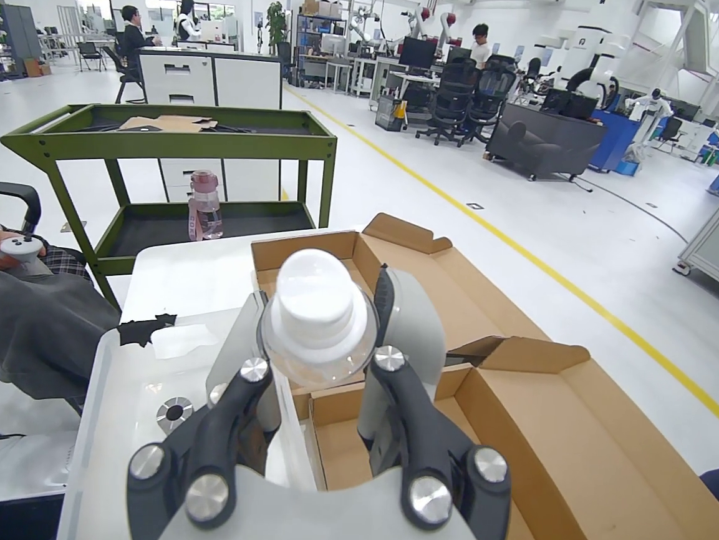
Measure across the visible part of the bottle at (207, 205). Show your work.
Physical span ≈ 9.3 cm
Edge pixels: (188, 205), (219, 205)
Span in the image = 219 − 188 = 31 px
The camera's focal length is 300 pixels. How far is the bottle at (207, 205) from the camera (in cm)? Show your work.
Depth = focal length × physical span ÷ span in the image = 300 × 9.3 ÷ 31 = 90.0 cm
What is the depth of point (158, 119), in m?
0.859
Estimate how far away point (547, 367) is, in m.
0.429
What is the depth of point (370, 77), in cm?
530.3
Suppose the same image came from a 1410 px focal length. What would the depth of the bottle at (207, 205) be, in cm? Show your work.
Depth = focal length × physical span ÷ span in the image = 1410 × 9.3 ÷ 31 = 423.0 cm
